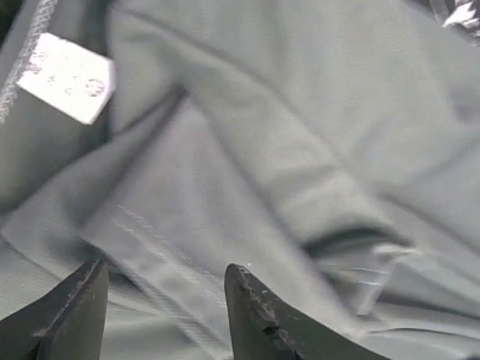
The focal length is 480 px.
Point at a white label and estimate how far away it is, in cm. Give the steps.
Pixel: (67, 75)
Edge pixels: (30, 58), (108, 97)
Size in pixels = sqrt((108 - 30)^2 + (97 - 58)^2) = 87 px
True size: about 3.1 cm
Distance = focal length * true size / size in pixels = 480 * 3.1 / 87 = 17.1 cm
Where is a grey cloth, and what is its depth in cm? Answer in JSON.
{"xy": [296, 130], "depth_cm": 21.5}
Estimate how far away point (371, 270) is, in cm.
23.2
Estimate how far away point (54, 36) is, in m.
0.17
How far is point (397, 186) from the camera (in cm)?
24.8
